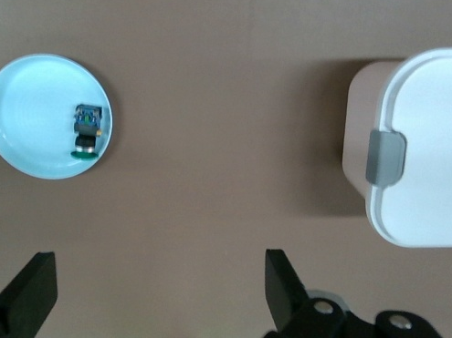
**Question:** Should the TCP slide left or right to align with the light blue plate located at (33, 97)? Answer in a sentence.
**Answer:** Compared with the jaws, the light blue plate located at (33, 97) is off to the left.

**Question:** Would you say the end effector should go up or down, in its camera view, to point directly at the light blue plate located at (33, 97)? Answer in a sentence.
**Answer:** The gripper, to aim squarely at the light blue plate located at (33, 97), must move in the image up.

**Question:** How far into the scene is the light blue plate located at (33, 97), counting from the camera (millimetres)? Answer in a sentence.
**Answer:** From the viewpoint of this photo, the light blue plate located at (33, 97) is 521 millimetres away.

